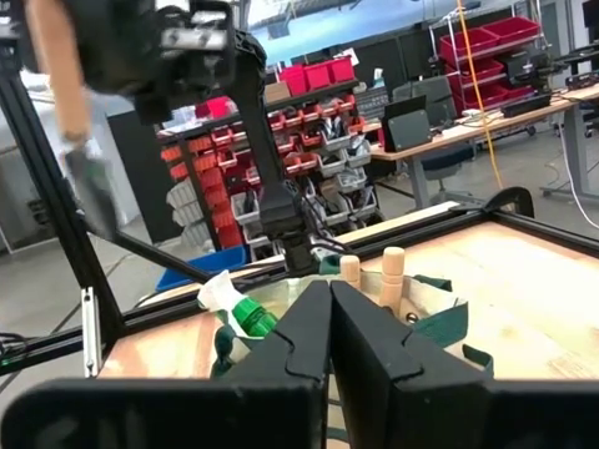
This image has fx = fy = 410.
additional distance point (x=365, y=221) beyond point (x=412, y=257) (m):
1.8
range to point (x=320, y=205) (m):
2.4
point (x=459, y=39) camera range (m):
4.8
farther target (point (x=252, y=337), point (x=544, y=203)):
point (x=544, y=203)
estimated 3D distance, point (x=365, y=221) to point (x=303, y=172) (m):
0.5
point (x=320, y=205) distance from point (x=412, y=257) (m):
1.7
point (x=303, y=172) camera distance (m):
2.4
